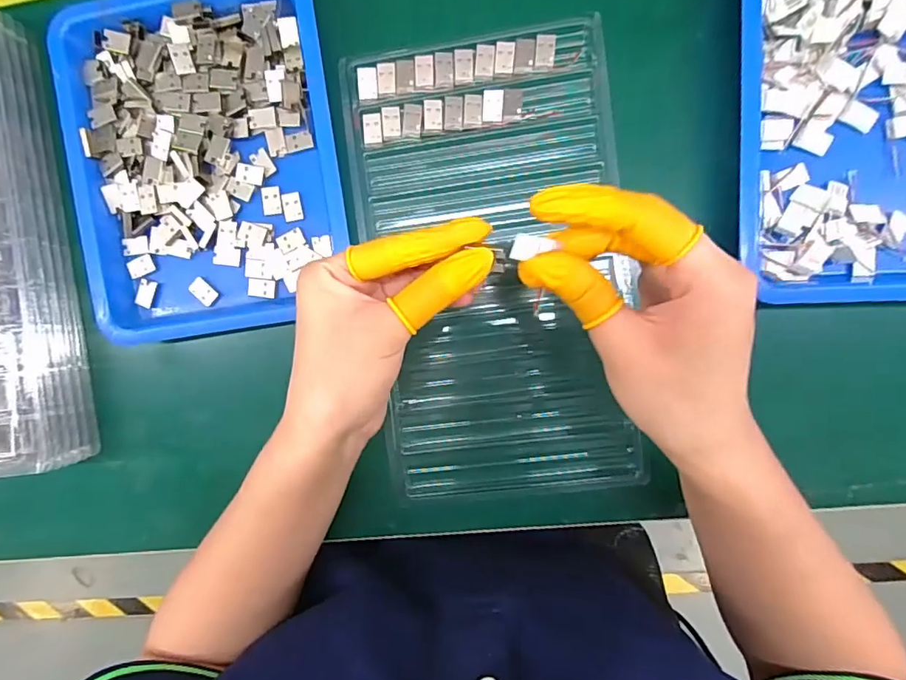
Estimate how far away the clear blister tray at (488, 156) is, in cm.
32.3
